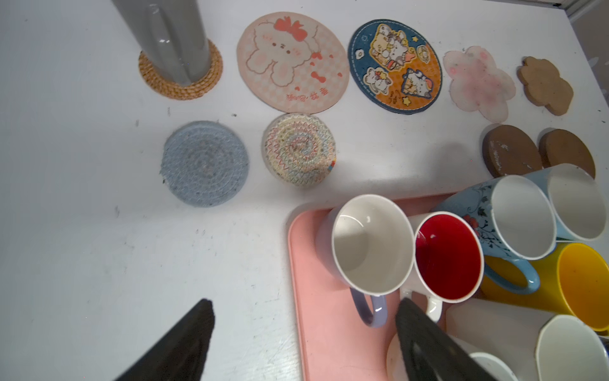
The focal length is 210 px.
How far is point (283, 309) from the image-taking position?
0.26 metres

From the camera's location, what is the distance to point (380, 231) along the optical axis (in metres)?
0.26

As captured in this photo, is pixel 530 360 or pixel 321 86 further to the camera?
pixel 321 86

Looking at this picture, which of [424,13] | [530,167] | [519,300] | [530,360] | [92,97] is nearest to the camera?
[530,360]

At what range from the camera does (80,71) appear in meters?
0.28

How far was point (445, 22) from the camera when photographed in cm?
43.1

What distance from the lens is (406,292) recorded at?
0.27 metres

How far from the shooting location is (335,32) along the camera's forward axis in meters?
0.37

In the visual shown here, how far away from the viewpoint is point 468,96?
392 millimetres

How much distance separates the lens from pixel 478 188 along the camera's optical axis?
23.9cm

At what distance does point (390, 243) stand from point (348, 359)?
0.14 meters

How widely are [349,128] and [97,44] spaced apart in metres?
0.37

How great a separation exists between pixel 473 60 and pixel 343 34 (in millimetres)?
267

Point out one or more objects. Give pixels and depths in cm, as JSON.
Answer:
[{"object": "woven straw coaster", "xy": [179, 93], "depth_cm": 29.2}, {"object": "lavender mug", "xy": [369, 243], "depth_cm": 28.4}, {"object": "pink tray", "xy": [316, 329], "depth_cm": 25.6}]

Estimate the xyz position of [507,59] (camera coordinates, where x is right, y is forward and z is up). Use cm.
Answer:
(42.2, 43.9, 24.4)

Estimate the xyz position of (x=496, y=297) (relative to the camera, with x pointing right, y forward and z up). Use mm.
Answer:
(238, 263, -129)

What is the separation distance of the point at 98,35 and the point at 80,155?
165mm

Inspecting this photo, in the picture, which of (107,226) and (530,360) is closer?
(530,360)
